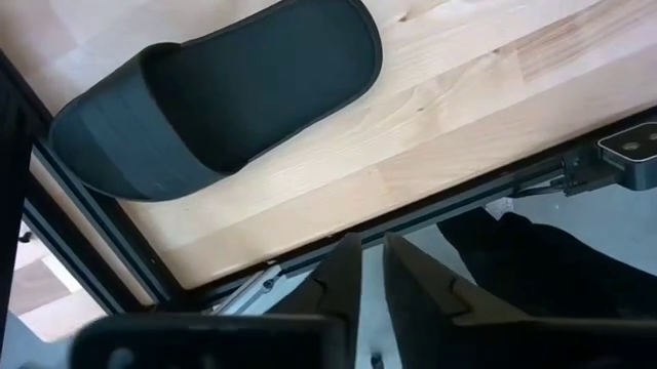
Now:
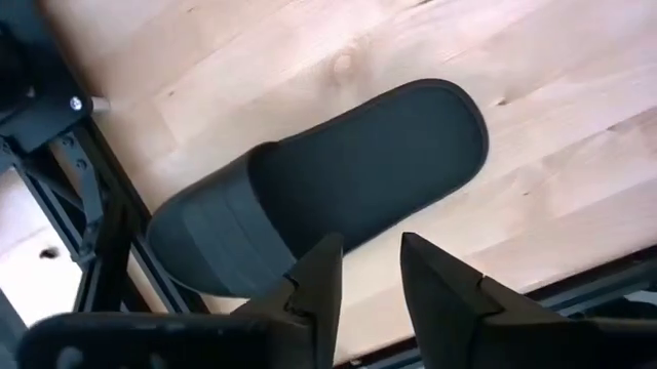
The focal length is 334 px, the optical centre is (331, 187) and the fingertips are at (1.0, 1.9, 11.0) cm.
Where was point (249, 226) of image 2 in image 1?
[151, 130]
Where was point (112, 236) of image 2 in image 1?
[9, 137]
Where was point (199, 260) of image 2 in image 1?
[107, 163]
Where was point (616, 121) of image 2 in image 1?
[501, 44]
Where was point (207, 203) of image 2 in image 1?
[105, 103]
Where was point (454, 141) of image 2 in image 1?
[349, 54]
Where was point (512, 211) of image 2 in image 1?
[409, 125]
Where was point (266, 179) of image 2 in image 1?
[168, 82]
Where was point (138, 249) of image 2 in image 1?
[41, 151]
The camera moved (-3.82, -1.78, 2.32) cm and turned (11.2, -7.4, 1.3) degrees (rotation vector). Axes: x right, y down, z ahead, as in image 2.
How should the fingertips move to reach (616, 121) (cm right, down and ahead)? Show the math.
Match in image 1: (501, 44)
Lens distortion: small
Without the rotation = (501, 44) rotated by (-11.2, 7.4, -1.3) degrees = (543, 104)
Shift in x = 543 - 616 = -73 px
Pixels from centre = 543 - 331 = 212 px
Depth = (focal length * move right - pixels from centre * move ahead) / shift = (334 * (-3.82) - 212 * 2.32) / (-73) = (-1275.88 - 491.84) / (-73) = -1767.72 / (-73) = 24.2 cm
Right of the camera: about 21.0 cm
Down from the camera: about -4.9 cm
Offset = (right, down, depth) - fingertips = (21.0, -4.9, 24.2) - (1.0, 1.9, 11.0) = (20.0, -6.8, 13.2) cm
If I closed now, would that point be between the fingertips? no
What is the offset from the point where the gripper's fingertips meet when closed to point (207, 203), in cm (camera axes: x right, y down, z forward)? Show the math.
Match in image 1: (105, 103)
Lens distortion: small
Without the rotation = (105, 103) rotated by (-11.2, 7.4, -1.3) degrees = (167, 178)
Shift in x = 167 - 207 = -40 px
Pixels from centre = 167 - 331 = -164 px
Depth = (focal length * move right - pixels from centre * move ahead) / shift = (334 * (-3.82) - (-164) * 2.32) / (-40) = (-1275.88 - (-380.48)) / (-40) = -895.4 / (-40) = 22.4 cm
Right of the camera = (x - centre x) * depth / focal length = (207 - 331) * 22.4 / 334 = -8.3 cm
Down from the camera = (y - centre y) * depth / focal length = (203 - 187) * 22.4 / 334 = 1.1 cm
Offset = (right, down, depth) - fingertips = (-8.3, 1.1, 22.4) - (1.0, 1.9, 11.0) = (-9.3, -0.8, 11.4) cm
If I closed now, would that point be between the fingertips? no
